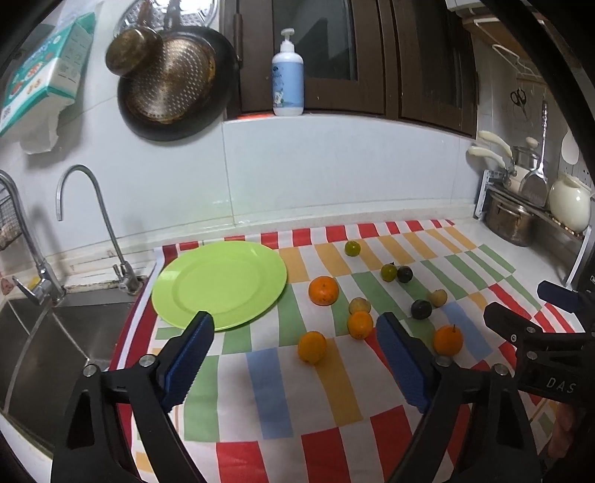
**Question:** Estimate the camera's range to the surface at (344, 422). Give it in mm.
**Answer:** Maybe 170 mm.

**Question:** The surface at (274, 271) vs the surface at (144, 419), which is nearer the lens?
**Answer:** Looks like the surface at (144, 419).

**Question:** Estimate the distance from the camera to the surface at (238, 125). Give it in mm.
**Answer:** About 349 mm from the camera.

